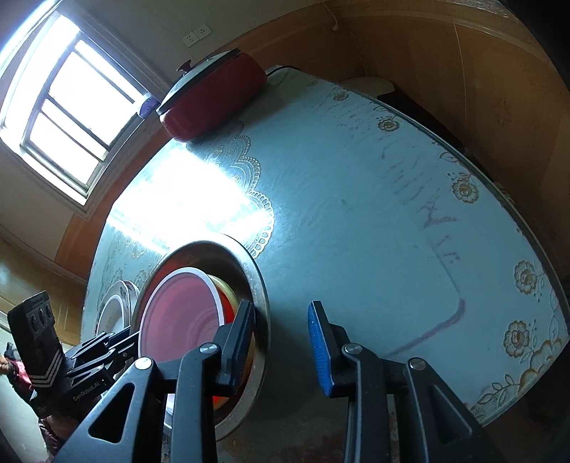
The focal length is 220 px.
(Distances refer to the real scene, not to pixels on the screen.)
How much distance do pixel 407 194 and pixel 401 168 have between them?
0.033 metres

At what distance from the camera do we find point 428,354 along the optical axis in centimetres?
10.7

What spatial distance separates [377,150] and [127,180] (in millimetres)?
1780

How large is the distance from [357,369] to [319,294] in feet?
0.341

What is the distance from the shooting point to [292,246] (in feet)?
0.660

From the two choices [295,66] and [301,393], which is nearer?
[301,393]

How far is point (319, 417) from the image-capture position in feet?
0.398

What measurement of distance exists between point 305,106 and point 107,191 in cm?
179.8

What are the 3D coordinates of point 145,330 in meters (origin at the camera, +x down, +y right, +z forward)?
(0.069, -0.113, 0.148)

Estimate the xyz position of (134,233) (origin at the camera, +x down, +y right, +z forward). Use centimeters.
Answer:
(-3.8, -36.2, 45.5)

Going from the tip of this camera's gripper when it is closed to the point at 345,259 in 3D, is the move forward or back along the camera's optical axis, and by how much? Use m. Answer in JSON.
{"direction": "forward", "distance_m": 0.041}

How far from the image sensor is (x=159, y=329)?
15.5 cm

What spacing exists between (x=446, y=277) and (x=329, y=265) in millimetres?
95

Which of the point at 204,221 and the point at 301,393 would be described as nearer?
the point at 301,393

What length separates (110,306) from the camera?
0.284 meters

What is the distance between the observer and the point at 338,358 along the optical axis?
0.235 ft

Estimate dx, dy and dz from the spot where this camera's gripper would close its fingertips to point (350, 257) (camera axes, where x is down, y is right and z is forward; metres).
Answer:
(-0.029, 0.054, 0.039)

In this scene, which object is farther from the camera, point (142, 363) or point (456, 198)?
point (456, 198)

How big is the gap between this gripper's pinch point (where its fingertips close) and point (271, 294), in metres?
0.062

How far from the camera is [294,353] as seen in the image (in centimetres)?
15.5

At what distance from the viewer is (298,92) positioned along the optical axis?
1.195 ft

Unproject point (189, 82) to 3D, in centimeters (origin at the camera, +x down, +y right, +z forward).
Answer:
(-38.3, -21.0, 36.3)

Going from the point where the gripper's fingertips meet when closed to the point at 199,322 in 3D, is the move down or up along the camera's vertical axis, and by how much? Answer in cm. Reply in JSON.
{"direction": "down", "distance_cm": 2.4}

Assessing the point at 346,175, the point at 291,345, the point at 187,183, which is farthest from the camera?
the point at 187,183

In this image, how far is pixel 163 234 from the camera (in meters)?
0.351

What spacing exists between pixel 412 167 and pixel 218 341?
210 millimetres

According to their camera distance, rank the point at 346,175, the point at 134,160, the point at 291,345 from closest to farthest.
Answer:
the point at 291,345 < the point at 346,175 < the point at 134,160
